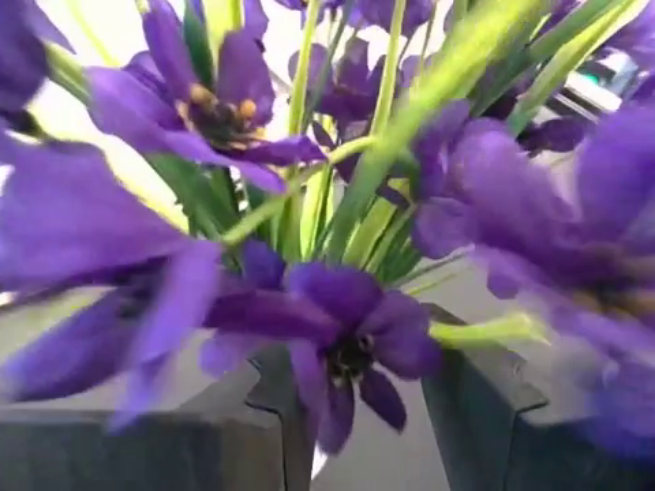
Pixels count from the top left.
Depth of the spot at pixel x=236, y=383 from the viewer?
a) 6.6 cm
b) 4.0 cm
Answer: a)
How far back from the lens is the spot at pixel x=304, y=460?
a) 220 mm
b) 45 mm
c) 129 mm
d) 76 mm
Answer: d)
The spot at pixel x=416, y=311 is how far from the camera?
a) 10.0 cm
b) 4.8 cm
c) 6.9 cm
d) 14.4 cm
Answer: a)
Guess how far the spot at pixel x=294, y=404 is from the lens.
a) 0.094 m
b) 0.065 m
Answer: b)
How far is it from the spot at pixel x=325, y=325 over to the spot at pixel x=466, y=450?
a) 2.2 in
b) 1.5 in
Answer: b)
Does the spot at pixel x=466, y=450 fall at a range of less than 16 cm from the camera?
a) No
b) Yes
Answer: b)
